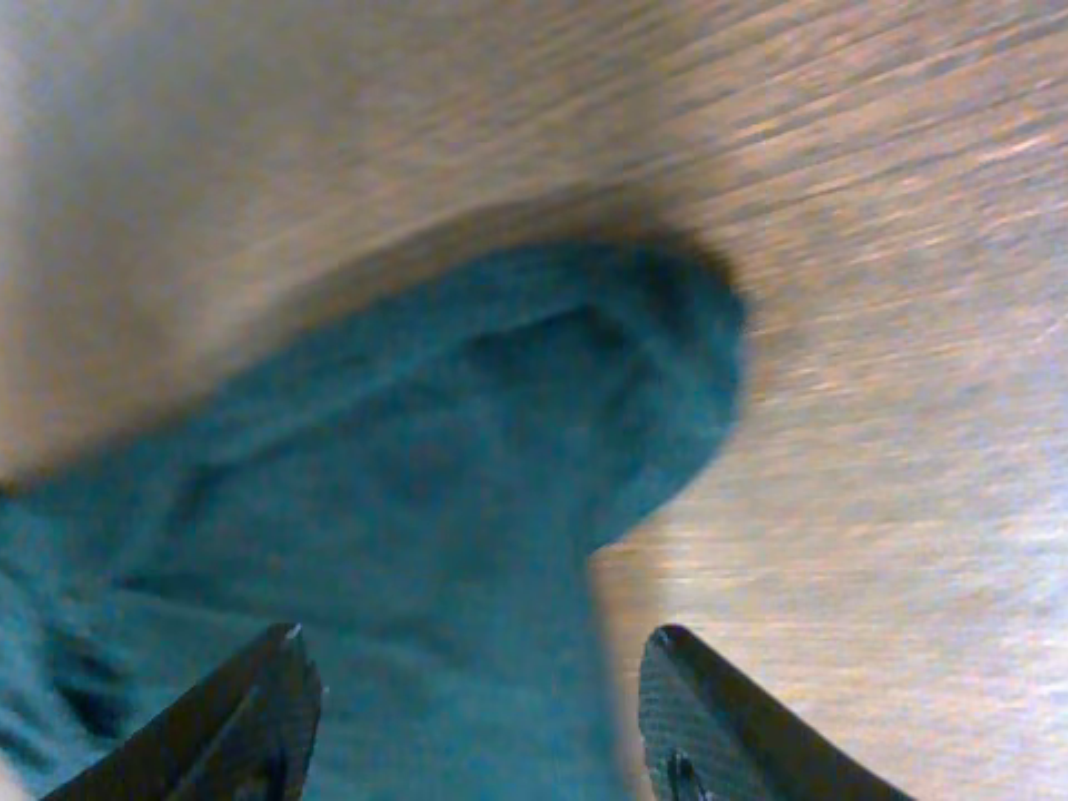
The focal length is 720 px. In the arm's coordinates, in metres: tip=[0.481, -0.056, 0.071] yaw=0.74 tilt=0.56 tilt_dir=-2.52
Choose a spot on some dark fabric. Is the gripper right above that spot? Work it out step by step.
Dark fabric: pixel (383, 499)
Going straight down, the gripper lands at: (667, 451)
Error right in the image ≈ -0.081 m
Error up in the image ≈ -0.037 m
Image right, in the arm's axes = (cos(yaw), sin(yaw)) = (cos(0.74), sin(0.74)) = (0.738, 0.674)
Image up, in the arm's axes = (-sin(yaw), cos(yaw)) = (-0.674, 0.738)
Move = error right × image right + error up × image up = -0.081 × (0.738, 0.674) + (-0.037) × (-0.674, 0.738) = (-0.035, -0.082) m
Goal = tip + move = (0.481, -0.056) + (-0.035, -0.082) = (0.446, -0.138) m
Length of the move = √((-0.035)² + (-0.082)²) = 0.089 m
Lined up (within 0.02 m)? 0.089 ≥ 0.02, so no
